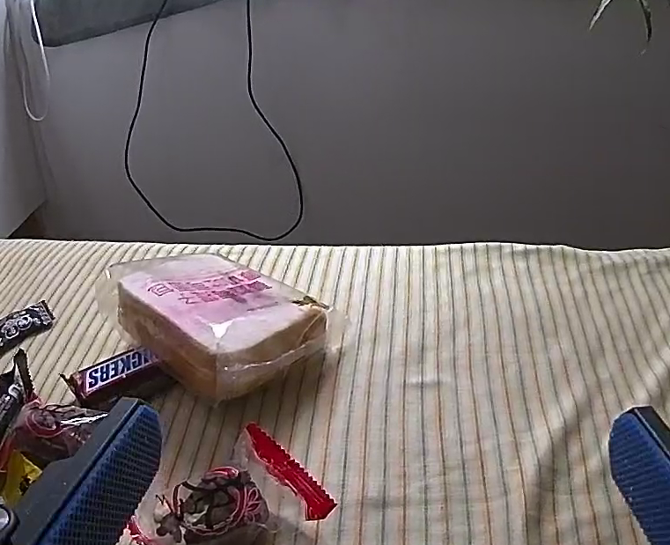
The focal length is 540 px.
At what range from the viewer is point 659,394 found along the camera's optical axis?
0.260 m

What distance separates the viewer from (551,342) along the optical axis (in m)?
0.305

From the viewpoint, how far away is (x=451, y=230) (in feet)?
2.405

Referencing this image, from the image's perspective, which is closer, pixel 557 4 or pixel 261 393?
pixel 261 393

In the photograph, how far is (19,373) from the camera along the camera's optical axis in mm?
262

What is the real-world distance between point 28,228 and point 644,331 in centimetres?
84.5

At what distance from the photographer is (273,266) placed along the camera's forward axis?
0.385 metres

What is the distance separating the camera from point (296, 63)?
24.42 inches

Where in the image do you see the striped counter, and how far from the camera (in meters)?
(510, 367), 0.294 meters

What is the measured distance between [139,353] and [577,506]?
242mm

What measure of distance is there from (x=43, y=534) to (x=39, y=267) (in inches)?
15.19

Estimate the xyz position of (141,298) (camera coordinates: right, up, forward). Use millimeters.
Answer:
(-107, -14, 287)

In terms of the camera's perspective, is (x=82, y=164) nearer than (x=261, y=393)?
No

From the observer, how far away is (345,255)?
39.1cm

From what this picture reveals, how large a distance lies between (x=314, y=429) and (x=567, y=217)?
56.7cm

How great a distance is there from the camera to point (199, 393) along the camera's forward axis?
0.877ft

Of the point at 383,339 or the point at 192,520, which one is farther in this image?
the point at 383,339

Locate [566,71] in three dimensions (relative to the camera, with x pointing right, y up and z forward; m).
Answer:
(0.280, 0.245, 0.587)
